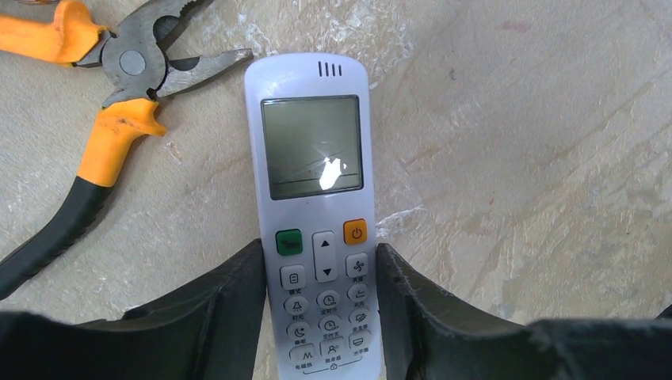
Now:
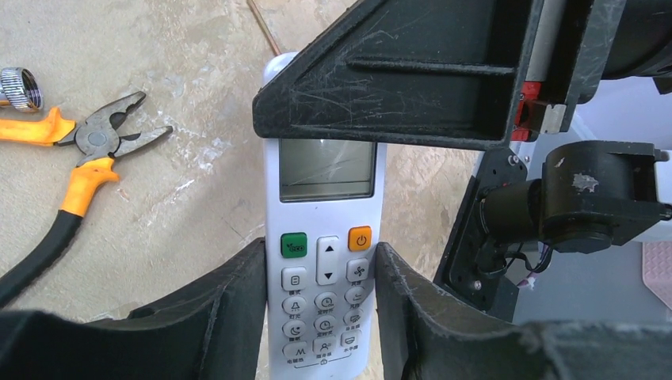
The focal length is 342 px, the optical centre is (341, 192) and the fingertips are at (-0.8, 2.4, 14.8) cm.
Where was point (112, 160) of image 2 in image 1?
[152, 102]
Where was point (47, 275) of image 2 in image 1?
[77, 248]
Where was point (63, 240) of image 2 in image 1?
[79, 219]
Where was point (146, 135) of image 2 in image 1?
[207, 64]
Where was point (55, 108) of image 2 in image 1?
[65, 4]
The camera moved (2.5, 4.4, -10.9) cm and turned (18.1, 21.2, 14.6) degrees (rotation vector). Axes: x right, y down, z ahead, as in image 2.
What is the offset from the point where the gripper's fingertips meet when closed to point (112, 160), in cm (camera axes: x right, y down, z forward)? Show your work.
Match in image 1: (152, 102)
Lens distortion: small
With the camera's turn undone = (152, 102) rotated by (-18.1, -21.2, -14.6) degrees = (-73, 288)
Shift in x = -73 - 112 = -185 px
Pixels from centre = -73 - 341 = -414 px
Depth = (focal length * move right - pixels from centre * move ahead) / shift = (342 * 2.5 - (-414) * (-10.9)) / (-185) = (855 - 4512.6) / (-185) = -3657.6 / (-185) = 19.8 cm
Right of the camera: about -13.5 cm
Down from the camera: about -1.9 cm
Offset = (right, down, depth) - fingertips = (-13.5, -1.9, 19.8) - (-0.8, 2.4, 14.8) = (-12.7, -4.3, 5.0) cm
Between the fingers? no
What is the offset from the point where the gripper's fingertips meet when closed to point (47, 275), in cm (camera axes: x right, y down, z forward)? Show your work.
Match in image 1: (77, 248)
Lens distortion: small
With the camera's turn undone = (77, 248) rotated by (-18.1, -21.2, -14.6) degrees = (-265, 596)
Shift in y = 596 - 275 = 321 px
Pixels from centre = 596 - 192 = 404 px
Depth = (focal length * move down - pixels from centre * move ahead) / shift = (342 * 4.4 - 404 * (-10.9)) / 321 = (1504.8 - (-4403.6)) / 321 = 5908.4 / 321 = 18.4 cm
Right of the camera: about -16.1 cm
Down from the camera: about 4.5 cm
Offset = (right, down, depth) - fingertips = (-16.1, 4.5, 18.4) - (-0.8, 2.4, 14.8) = (-15.3, 2.1, 3.6) cm
Between the fingers? no
